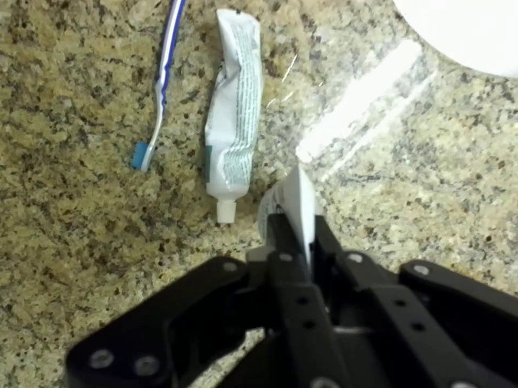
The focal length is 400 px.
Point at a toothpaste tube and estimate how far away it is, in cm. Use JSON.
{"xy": [236, 101], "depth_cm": 31.2}
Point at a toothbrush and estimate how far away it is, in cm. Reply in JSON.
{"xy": [144, 149], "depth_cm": 34.3}
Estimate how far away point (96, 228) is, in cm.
37.1
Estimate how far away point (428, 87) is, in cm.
33.1
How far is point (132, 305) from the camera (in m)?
0.385
